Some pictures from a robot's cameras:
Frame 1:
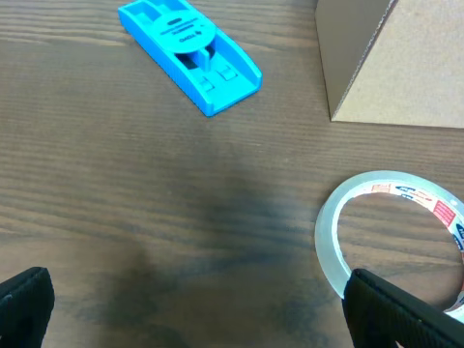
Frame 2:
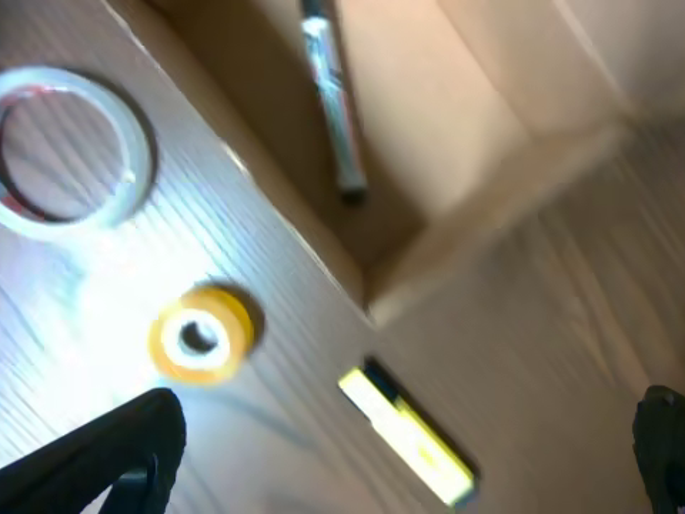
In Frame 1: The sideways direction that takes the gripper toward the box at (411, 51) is right.
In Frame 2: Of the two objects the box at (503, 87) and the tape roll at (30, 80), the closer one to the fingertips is the box.
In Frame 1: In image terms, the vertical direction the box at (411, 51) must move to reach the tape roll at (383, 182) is down.
